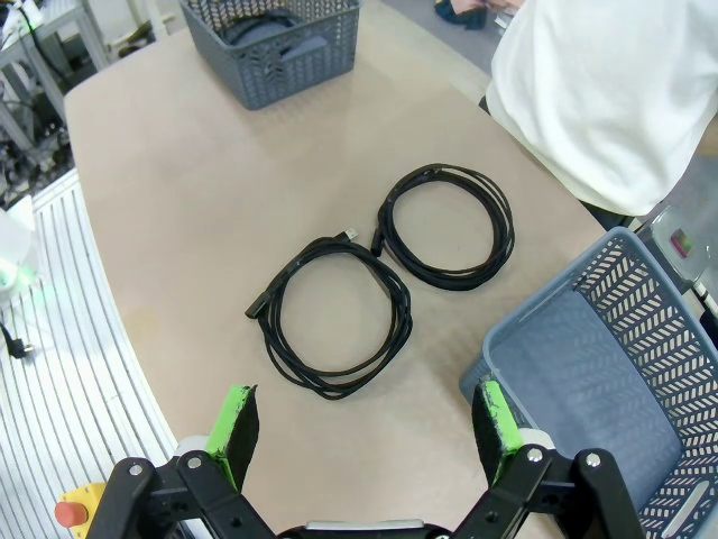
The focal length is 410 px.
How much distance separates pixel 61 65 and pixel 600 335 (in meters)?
2.48

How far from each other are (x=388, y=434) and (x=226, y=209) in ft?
1.11

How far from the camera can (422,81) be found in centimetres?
61.6

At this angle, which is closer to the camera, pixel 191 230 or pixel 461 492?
pixel 461 492

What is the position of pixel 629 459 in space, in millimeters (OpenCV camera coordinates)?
(316, 212, 367)

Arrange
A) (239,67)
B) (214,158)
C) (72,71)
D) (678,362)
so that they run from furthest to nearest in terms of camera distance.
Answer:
(72,71) → (214,158) → (239,67) → (678,362)

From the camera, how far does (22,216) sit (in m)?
0.64

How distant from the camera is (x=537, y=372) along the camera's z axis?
0.41 meters

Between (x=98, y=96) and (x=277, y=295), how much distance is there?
0.59 meters

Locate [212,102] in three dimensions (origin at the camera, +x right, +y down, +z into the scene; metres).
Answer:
(-0.240, -0.285, 0.591)

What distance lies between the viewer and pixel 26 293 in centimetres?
59.7

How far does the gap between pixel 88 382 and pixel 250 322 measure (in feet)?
1.15

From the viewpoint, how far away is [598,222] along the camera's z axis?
1.665 feet

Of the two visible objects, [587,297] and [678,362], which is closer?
[678,362]

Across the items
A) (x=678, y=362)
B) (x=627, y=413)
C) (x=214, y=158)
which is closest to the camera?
(x=678, y=362)

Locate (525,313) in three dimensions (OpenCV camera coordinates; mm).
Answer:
(148, 32, 342)

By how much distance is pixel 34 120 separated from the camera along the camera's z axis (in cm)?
147.5

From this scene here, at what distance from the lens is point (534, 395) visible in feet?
1.32

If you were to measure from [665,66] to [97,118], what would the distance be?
0.87m

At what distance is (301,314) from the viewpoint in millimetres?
443

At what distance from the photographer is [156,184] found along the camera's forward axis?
1.709 ft

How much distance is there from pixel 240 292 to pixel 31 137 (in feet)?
6.35
